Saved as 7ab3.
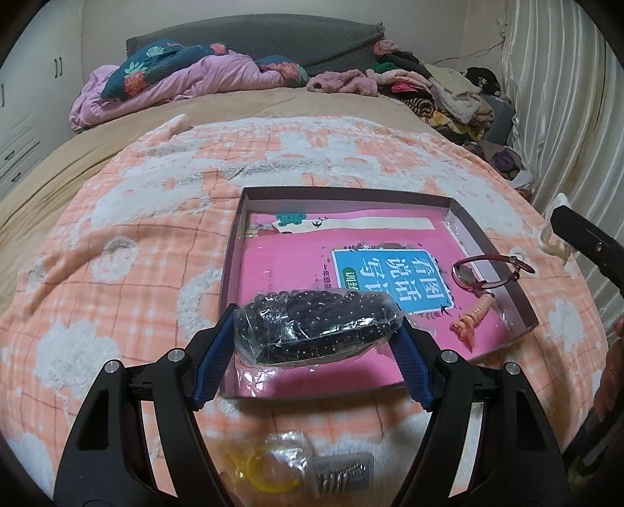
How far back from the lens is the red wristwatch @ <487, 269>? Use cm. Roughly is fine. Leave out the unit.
25
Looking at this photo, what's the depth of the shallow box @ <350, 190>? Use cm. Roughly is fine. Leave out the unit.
29
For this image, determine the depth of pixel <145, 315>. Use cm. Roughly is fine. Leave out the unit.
18
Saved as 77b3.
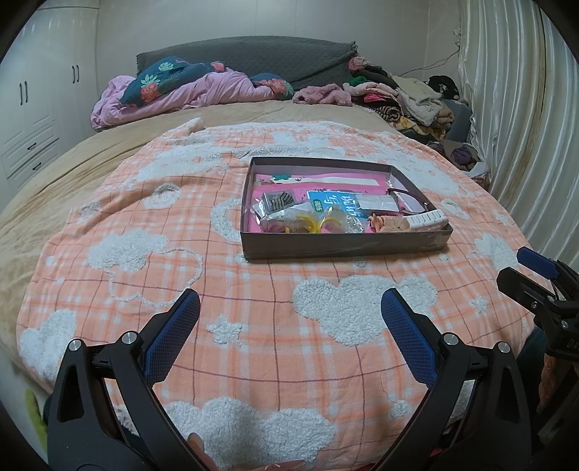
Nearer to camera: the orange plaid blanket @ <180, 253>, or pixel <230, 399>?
pixel <230, 399>
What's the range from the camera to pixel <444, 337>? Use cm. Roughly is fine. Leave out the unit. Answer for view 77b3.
6
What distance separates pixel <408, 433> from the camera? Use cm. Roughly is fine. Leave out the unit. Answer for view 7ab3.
13
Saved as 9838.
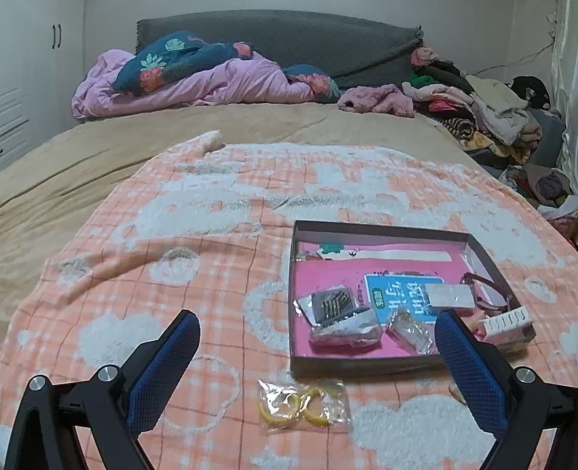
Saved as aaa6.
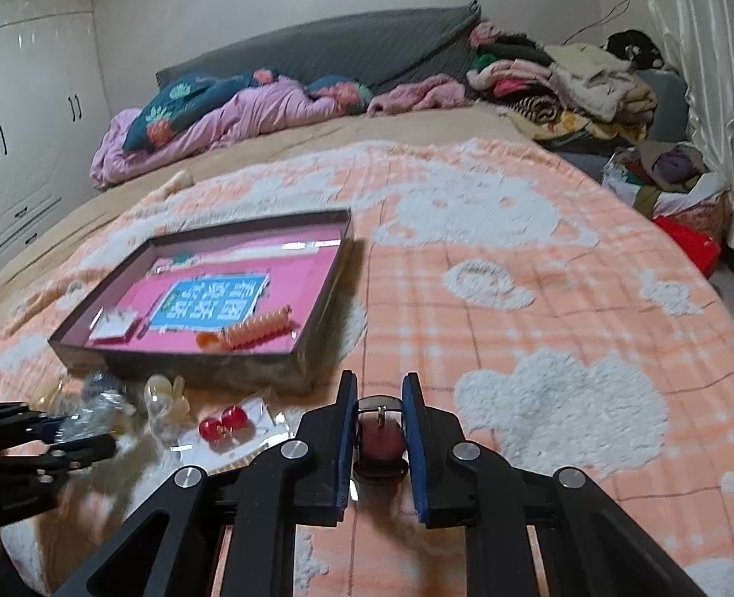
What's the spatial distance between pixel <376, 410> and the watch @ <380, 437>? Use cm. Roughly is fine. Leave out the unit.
1
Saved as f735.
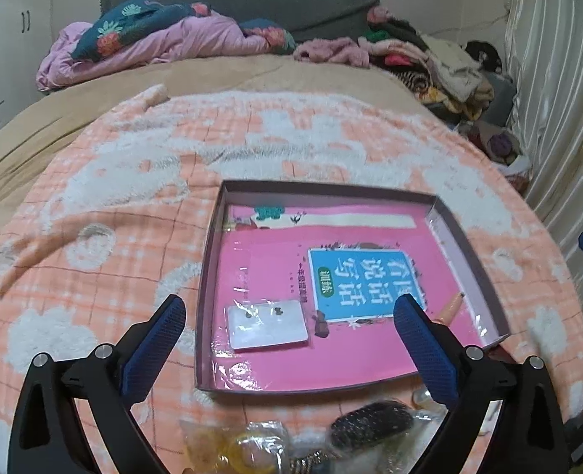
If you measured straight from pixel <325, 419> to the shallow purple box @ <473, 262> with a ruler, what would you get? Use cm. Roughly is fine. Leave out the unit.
25
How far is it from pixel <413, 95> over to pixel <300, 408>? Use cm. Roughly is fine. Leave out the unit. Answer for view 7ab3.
169
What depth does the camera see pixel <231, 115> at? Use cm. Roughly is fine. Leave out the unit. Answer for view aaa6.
133
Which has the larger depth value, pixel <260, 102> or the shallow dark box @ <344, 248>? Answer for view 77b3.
pixel <260, 102>
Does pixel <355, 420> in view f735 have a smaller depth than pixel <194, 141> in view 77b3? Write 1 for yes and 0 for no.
1
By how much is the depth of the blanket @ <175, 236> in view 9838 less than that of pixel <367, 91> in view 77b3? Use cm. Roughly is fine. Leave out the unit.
101
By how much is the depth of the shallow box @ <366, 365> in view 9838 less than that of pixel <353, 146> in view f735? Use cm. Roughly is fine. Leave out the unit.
23
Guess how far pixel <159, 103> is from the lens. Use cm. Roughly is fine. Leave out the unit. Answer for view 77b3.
109
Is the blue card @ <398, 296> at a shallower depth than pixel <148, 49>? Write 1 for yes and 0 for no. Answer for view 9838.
1
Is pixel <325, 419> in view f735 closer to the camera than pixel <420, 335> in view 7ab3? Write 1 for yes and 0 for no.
0
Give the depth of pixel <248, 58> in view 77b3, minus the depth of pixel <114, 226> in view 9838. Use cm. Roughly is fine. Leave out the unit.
110
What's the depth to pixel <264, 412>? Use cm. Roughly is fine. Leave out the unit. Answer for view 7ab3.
14
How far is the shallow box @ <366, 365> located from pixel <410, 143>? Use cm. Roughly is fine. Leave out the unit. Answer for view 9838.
93
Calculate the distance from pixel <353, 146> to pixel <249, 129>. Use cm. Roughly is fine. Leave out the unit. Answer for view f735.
20
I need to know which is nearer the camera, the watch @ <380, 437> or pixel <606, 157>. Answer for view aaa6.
watch @ <380, 437>
